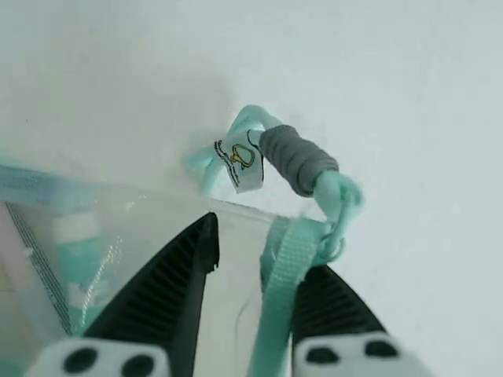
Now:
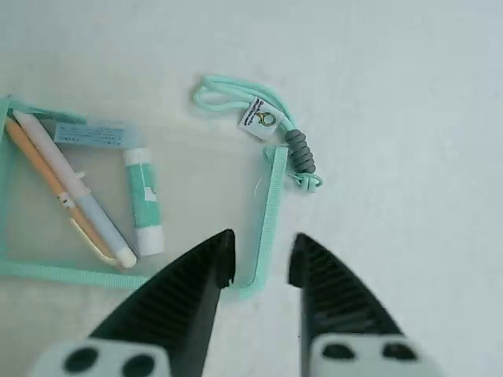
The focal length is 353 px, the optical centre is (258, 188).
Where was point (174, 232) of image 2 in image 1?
hidden
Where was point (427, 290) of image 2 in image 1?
out of view
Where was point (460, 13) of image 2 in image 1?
out of view
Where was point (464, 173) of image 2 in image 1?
out of view
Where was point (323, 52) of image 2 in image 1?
[404, 44]
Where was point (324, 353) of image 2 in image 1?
on the gripper
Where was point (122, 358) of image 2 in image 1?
on the gripper
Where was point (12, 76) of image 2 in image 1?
out of view
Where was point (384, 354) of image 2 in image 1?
on the gripper
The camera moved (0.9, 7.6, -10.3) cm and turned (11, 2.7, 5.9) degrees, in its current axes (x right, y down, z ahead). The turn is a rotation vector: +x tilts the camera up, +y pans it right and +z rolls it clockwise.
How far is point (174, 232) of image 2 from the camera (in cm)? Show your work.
In image 1: hidden, so can't triangulate
Depth ≈ 31.4 cm
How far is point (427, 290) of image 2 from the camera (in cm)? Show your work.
In image 1: out of view, so can't triangulate
Depth ≈ 34.8 cm
